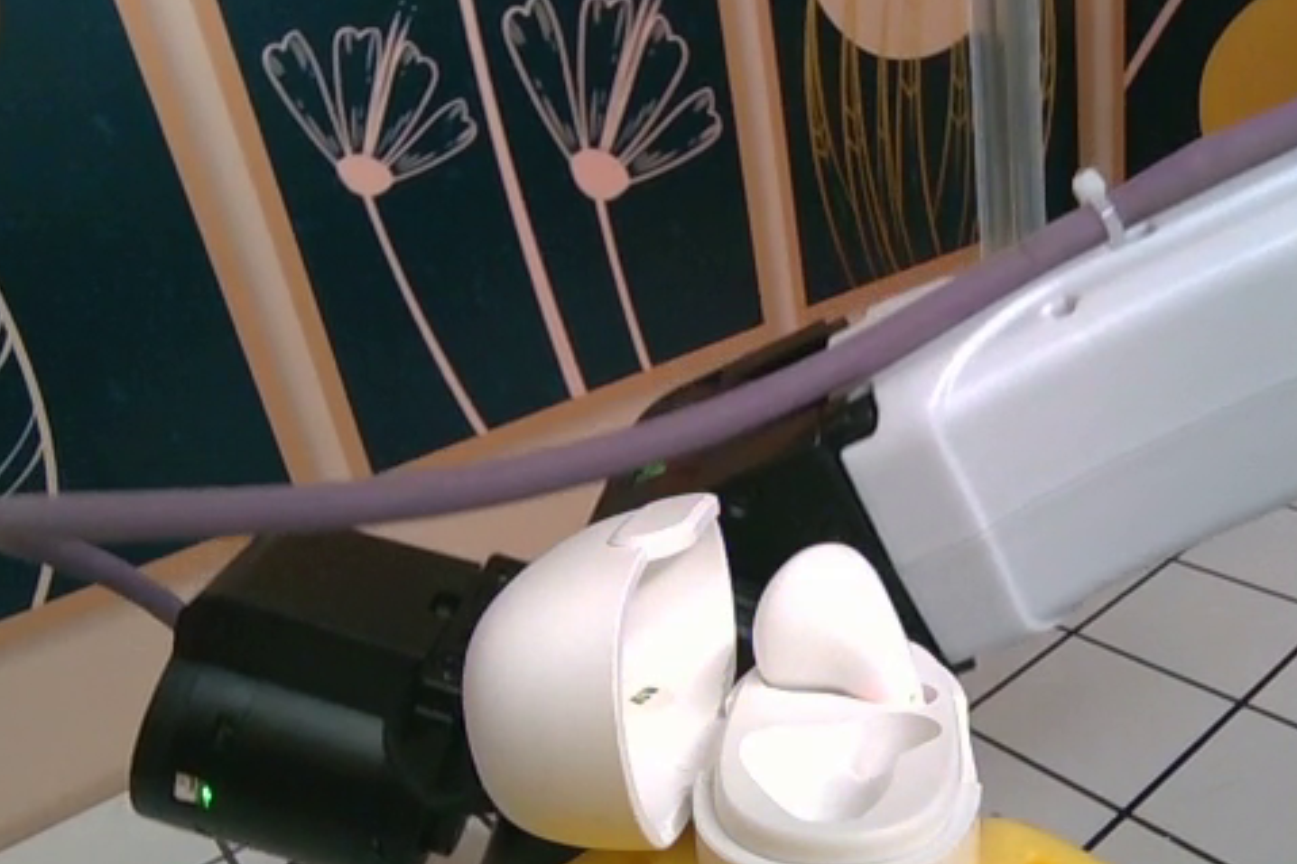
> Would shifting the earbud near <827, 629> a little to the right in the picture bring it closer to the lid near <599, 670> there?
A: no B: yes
A
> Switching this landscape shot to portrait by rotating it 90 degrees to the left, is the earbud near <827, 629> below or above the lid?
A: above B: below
A
